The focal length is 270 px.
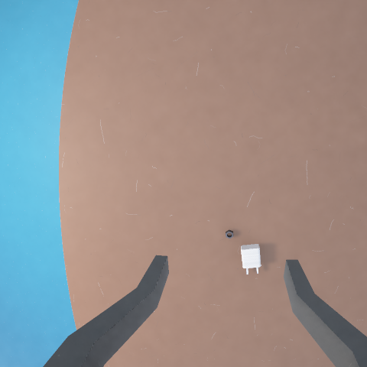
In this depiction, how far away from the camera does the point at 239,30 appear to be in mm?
359

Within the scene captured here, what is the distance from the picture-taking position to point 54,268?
4.855 ft

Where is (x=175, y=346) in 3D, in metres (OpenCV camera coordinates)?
(-0.031, 0.396, 0.591)

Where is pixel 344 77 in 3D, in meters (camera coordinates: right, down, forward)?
(0.243, -0.167, 0.347)

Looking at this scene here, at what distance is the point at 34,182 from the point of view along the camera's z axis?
131.0 cm

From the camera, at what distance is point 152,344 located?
0.605 m

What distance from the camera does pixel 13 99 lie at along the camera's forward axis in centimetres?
119.0

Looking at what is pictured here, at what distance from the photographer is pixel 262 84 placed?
1.243 feet

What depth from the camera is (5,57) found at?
112.8 cm

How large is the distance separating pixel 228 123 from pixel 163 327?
1.539ft

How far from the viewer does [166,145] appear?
1.433 feet

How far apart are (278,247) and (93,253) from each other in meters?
0.369

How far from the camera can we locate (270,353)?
1.810 feet

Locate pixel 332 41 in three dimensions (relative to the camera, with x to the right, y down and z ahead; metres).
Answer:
(0.219, -0.221, 0.333)
